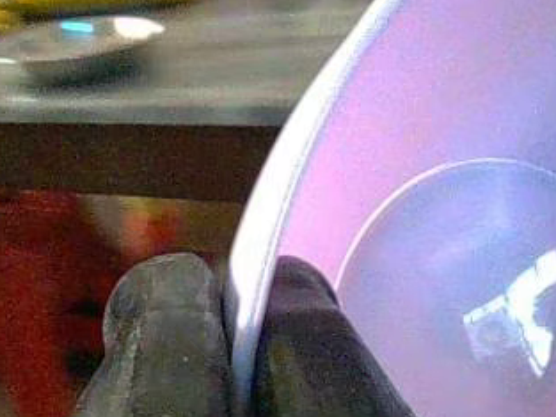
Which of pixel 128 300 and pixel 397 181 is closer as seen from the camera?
pixel 128 300

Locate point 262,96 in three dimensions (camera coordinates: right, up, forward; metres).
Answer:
(-0.013, 0.079, 0.521)

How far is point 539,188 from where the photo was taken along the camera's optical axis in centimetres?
14.3

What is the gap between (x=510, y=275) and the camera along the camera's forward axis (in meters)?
0.142

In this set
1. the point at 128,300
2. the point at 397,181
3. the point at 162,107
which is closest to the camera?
the point at 128,300

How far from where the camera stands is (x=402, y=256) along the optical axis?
134 mm

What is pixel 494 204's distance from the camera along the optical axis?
140 mm

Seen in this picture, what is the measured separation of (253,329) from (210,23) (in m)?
0.742

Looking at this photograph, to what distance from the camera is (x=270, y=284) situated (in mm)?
81

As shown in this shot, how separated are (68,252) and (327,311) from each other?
895 millimetres

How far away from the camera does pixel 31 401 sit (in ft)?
2.985

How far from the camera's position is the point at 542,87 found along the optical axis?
135 millimetres

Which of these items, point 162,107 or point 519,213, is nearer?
point 519,213

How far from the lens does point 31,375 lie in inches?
35.34

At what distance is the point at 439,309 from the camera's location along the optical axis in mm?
137

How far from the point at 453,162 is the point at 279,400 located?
81 millimetres

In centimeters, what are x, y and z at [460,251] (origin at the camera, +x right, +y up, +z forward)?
(3.3, -0.8, 13.8)

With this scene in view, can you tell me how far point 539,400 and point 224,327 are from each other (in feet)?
0.305

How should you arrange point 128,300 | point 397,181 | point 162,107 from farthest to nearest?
point 162,107, point 397,181, point 128,300

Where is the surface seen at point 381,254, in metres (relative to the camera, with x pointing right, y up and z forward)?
(0.018, -0.008, 0.133)

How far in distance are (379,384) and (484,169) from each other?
79 millimetres
